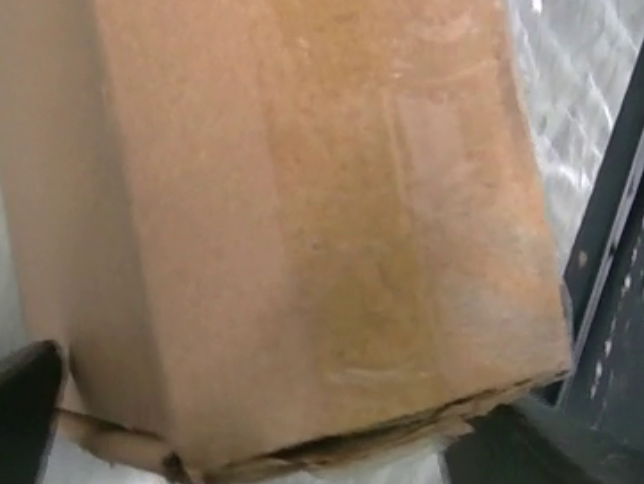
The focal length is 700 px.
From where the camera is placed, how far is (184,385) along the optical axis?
9.1 cm

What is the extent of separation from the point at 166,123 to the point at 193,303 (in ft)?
0.080

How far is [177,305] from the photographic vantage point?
9.2 cm

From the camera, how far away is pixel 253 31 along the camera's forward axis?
96mm

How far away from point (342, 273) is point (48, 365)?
7.7 cm

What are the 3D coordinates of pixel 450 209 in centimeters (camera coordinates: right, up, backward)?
(1.8, 0.5, -10.0)

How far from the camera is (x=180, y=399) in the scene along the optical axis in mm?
91

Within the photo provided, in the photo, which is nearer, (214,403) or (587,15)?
(214,403)

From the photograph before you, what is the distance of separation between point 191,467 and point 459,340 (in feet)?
0.134

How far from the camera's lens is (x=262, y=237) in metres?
0.094

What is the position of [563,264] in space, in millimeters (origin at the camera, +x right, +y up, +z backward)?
(121, -12, -361)

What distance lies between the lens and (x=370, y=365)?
0.095m

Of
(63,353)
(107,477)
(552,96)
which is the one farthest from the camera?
(552,96)

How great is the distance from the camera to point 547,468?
9.1cm

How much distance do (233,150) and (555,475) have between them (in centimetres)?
5.9

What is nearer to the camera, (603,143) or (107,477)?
(107,477)

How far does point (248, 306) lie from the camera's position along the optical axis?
0.092 meters

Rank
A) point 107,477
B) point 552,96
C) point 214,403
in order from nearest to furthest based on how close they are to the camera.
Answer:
point 214,403, point 107,477, point 552,96

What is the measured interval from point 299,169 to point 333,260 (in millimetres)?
13

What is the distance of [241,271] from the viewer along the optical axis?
3.65 inches

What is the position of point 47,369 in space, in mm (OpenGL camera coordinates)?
(-57, -26, -138)

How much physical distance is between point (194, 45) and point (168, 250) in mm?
28

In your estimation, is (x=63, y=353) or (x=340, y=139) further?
(x=63, y=353)
